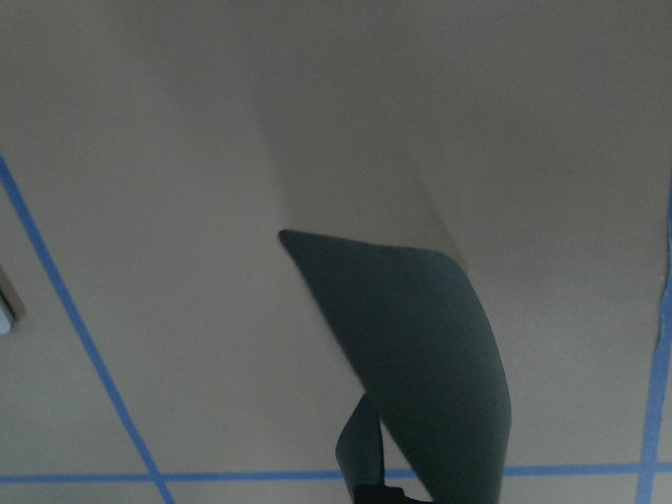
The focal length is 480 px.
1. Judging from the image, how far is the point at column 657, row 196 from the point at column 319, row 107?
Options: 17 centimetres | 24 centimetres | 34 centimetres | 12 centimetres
17 centimetres
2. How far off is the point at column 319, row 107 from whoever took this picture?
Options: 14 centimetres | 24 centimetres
24 centimetres
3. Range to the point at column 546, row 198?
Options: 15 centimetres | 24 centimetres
24 centimetres
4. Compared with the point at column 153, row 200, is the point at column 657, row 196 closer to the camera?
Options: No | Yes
Yes
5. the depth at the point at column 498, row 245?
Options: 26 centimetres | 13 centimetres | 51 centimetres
26 centimetres
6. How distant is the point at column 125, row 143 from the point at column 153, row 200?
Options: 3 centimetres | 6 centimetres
3 centimetres
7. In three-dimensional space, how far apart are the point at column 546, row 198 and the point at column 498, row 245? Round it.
3 centimetres
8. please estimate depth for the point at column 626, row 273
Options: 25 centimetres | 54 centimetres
25 centimetres
